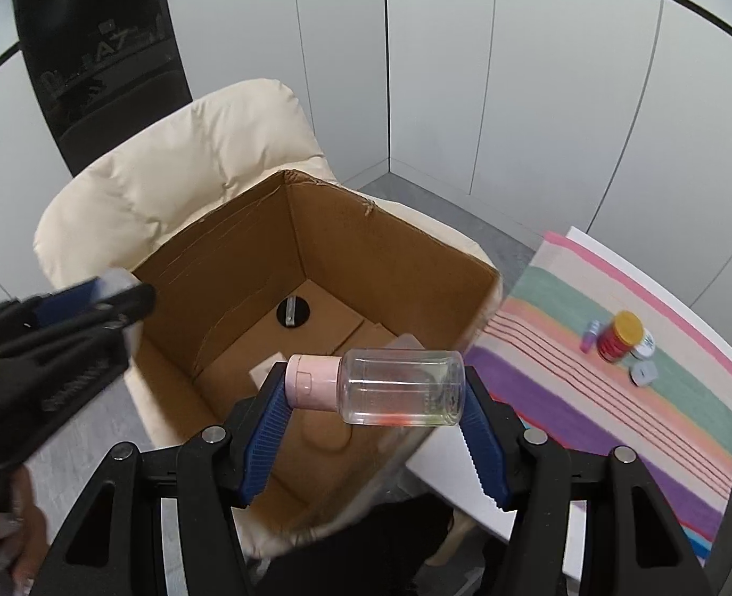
Input: Depth ordering question: the yellow lid @ (622, 332) in front of the pink cap @ (313, 382) relative to the camera? Return a boolean.
Output: False
Input: camera to the striped cloth @ (635, 393) distance pls
Output: Roughly 34.2 centimetres from the viewpoint.
Input: Depth of the spot at pixel (273, 22) from the viewer?
Output: The depth is 63.7 centimetres.
Input: Range to the spot at pixel (415, 184)?
Output: Close to 135.6 centimetres.
Input: How far does the camera sit from the spot at pixel (583, 127)?
Output: Roughly 67.1 centimetres.
Input: So how far away from us is the spot at pixel (461, 226) in this picture?
Output: I'd say 119.1 centimetres.
Input: closest to cam between the spot at pixel (614, 387) and the spot at pixel (269, 19)?
Output: The spot at pixel (614, 387) sits closer.
